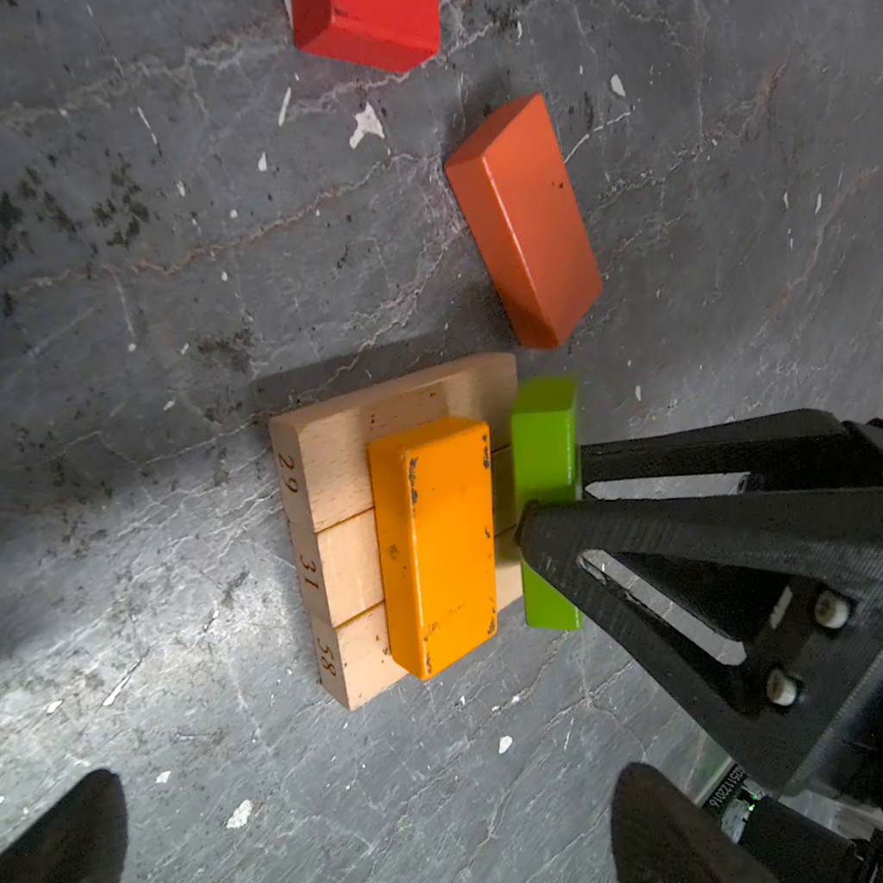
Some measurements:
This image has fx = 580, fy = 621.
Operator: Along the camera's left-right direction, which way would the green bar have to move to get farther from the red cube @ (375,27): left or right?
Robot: Right
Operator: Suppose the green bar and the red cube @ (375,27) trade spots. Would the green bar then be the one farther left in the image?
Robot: Yes
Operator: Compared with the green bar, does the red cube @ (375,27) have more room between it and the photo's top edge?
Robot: No
